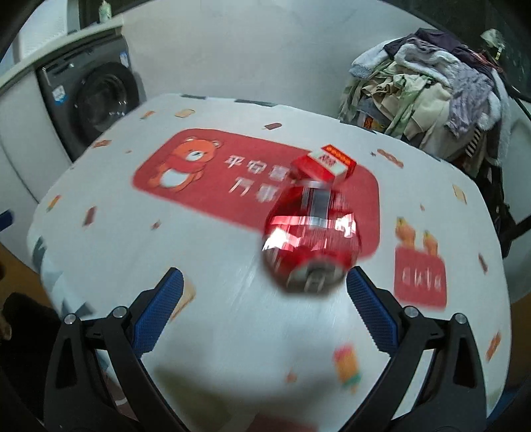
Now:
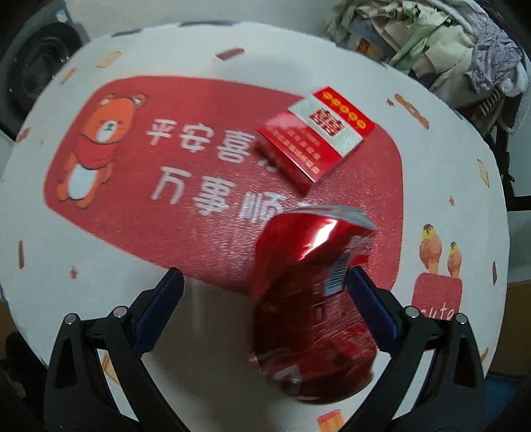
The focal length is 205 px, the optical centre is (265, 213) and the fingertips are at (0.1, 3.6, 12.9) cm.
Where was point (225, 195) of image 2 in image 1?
[273, 193]
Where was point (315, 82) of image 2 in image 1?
[323, 142]
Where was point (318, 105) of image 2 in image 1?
[323, 153]
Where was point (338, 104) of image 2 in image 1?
[335, 153]
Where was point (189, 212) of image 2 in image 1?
[252, 199]
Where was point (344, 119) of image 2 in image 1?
[337, 159]
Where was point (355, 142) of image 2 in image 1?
[343, 170]
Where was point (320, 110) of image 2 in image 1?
[324, 155]
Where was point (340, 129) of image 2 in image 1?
[334, 163]
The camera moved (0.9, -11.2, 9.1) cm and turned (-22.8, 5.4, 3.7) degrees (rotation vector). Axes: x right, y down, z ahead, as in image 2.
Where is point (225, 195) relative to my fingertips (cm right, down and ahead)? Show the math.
Match in image 1: (273, 193)
Lens distortion: small
Without the rotation = (273, 193) rotated by (22.8, -5.4, -3.7) degrees = (249, 102)
Disparity in y = 102 - 195 = -93 px
Pixels from centre = 102 - 213 = -111 px
Depth = (focal length * move down - pixels from centre * move ahead) / disparity = (205 * (-11.2) - (-111) * 9.1) / (-93) = (-2296 - (-1010.1)) / (-93) = -1285.9 / (-93) = 13.8 cm
Right of the camera = (x - centre x) * depth / focal length = (225 - 265) * 13.8 / 205 = -2.7 cm
Down from the camera = (y - centre y) * depth / focal length = (195 - 213) * 13.8 / 205 = -1.2 cm
Offset = (right, down, depth) - fingertips = (-2.7, -1.2, 13.8) - (0.1, 3.6, 12.9) = (-2.8, -4.8, 0.9) cm
Between the fingers? no
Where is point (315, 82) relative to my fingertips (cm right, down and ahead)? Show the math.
Match in image 1: (323, 142)
Lens distortion: too large to triangulate
Depth by eye ~ 18.2 cm
Right of the camera ~ 5.3 cm
Down from the camera ~ -14.0 cm
Offset = (right, down, depth) - fingertips = (5.3, -14.0, 18.2) - (0.1, 3.6, 12.9) = (5.2, -17.6, 5.3) cm
Between the fingers? no
